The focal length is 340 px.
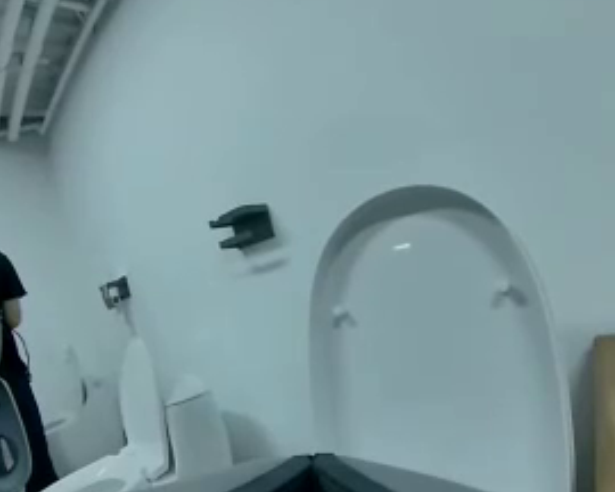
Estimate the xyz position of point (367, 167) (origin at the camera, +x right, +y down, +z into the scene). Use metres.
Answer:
(0.137, -0.181, 0.778)

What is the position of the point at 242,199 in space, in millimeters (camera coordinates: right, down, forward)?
(-197, -144, 1047)

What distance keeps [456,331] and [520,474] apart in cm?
22.0

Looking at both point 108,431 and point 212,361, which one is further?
point 108,431

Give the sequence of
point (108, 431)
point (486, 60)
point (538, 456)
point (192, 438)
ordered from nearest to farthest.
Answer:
point (538, 456)
point (486, 60)
point (192, 438)
point (108, 431)

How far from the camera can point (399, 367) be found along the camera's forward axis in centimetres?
48.6

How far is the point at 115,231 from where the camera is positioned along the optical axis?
1685 mm

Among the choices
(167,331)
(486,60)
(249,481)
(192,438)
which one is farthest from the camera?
(167,331)

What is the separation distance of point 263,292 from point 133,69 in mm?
1223

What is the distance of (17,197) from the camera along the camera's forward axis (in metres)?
2.172

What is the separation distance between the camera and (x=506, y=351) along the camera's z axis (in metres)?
0.394

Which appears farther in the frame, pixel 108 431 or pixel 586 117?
pixel 108 431

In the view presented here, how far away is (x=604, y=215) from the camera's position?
490 mm

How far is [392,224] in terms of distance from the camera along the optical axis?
516 mm

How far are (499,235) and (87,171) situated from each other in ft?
7.117

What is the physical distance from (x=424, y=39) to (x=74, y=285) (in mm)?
2620

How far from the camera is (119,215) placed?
162.0cm

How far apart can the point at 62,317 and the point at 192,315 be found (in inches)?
61.19

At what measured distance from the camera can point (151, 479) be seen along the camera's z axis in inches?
33.53

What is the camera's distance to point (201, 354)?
51.23 inches

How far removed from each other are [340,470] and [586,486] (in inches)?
31.43

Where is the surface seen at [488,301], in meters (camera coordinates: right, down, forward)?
(0.239, 0.070, 0.418)

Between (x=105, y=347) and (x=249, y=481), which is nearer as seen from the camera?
(x=249, y=481)
